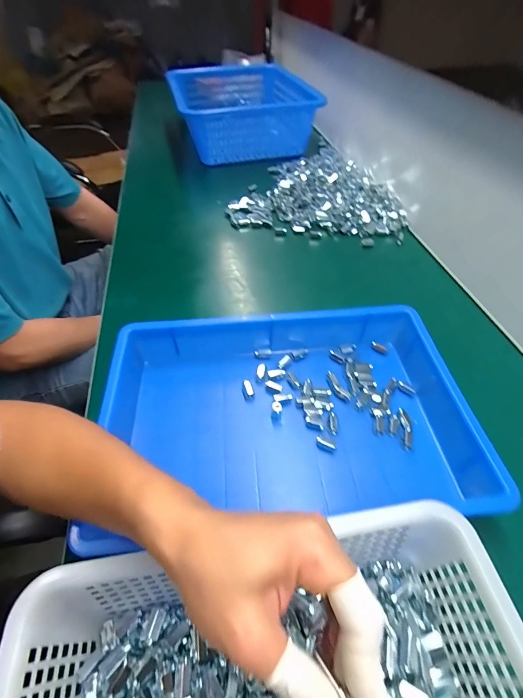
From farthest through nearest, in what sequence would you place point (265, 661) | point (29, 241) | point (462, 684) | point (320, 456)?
point (29, 241) → point (320, 456) → point (462, 684) → point (265, 661)

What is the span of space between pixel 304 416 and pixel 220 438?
3.99 inches

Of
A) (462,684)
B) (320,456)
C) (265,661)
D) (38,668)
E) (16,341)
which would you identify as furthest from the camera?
(16,341)

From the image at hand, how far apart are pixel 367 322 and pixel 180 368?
0.821 ft

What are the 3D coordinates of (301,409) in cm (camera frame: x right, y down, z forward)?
(4.7, 7.1, 39.1)

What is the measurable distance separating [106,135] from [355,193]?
155.5 centimetres

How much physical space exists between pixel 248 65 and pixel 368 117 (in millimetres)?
487

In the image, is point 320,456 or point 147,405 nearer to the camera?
point 320,456

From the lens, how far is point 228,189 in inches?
36.48

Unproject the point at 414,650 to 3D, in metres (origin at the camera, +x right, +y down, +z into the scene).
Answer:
(0.110, 0.216, 0.238)

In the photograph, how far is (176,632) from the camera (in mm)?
242

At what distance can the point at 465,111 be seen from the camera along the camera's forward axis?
72.7 centimetres

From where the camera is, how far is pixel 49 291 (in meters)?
0.646

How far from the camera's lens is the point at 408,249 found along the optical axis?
61.6 cm

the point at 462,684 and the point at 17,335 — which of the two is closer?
the point at 462,684

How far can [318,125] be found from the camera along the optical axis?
946 millimetres

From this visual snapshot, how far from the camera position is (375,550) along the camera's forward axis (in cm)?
26.9

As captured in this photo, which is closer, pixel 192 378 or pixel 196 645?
pixel 196 645

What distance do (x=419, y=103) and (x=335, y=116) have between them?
0.248 metres

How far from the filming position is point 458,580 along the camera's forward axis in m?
0.242

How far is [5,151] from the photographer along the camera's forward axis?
529mm

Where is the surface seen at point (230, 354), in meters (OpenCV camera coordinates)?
(-0.041, 0.007, 0.438)

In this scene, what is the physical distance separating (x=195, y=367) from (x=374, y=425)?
23.0 cm
